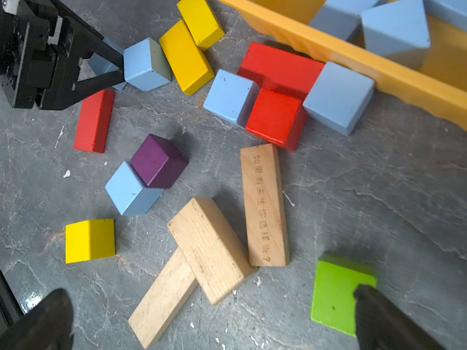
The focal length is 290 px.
**Between the blue brick near (x=338, y=99) and the yellow block near (x=187, y=61), which would min() with key set to pixel x return, the yellow block near (x=187, y=61) or the blue brick near (x=338, y=99)?
1) the yellow block
2) the blue brick**
1

**Suppose the blue brick near (x=338, y=99) leans over sideways onto the yellow block near (x=187, y=61). Which side of the blue brick near (x=338, y=99) should be propped, right or left, camera's view?
1) left
2) right**
1

